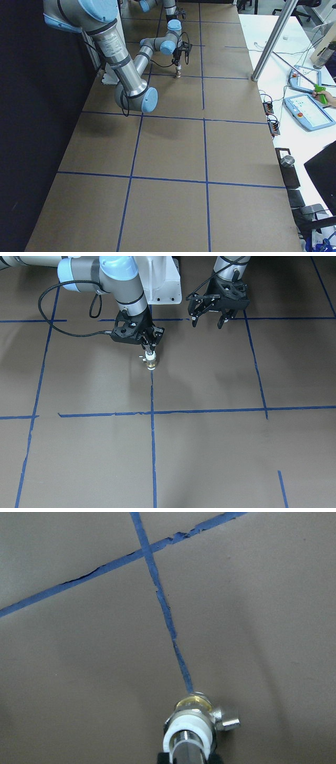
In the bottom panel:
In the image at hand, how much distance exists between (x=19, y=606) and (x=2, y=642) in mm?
53

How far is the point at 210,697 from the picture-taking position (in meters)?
0.259

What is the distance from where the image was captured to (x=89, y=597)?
290 millimetres

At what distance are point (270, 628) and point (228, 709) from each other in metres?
0.095

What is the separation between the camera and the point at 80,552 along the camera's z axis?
29.3 cm

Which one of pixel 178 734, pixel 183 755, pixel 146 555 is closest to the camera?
pixel 183 755

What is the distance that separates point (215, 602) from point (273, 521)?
10.0 centimetres

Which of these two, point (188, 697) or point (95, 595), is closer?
point (188, 697)

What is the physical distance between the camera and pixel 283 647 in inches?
9.61

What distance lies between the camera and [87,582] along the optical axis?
29.1cm

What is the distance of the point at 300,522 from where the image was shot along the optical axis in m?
0.240

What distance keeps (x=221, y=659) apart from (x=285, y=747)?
10.8 cm

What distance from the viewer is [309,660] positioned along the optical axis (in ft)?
0.784

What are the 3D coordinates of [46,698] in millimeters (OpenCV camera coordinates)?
(-153, 77, 303)

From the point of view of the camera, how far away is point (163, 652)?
0.887 feet

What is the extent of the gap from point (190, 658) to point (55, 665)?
0.553 ft

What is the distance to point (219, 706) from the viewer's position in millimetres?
257

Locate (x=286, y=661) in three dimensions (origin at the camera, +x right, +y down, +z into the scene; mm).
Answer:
(119, 25, 243)

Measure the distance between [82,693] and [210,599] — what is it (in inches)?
7.31

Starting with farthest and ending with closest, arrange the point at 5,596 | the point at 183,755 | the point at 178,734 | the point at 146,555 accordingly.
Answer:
the point at 5,596 > the point at 146,555 > the point at 178,734 > the point at 183,755

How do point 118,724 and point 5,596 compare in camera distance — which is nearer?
point 118,724

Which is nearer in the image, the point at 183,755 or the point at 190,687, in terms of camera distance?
the point at 183,755

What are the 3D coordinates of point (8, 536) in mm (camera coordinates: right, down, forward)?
(-209, -132, 316)
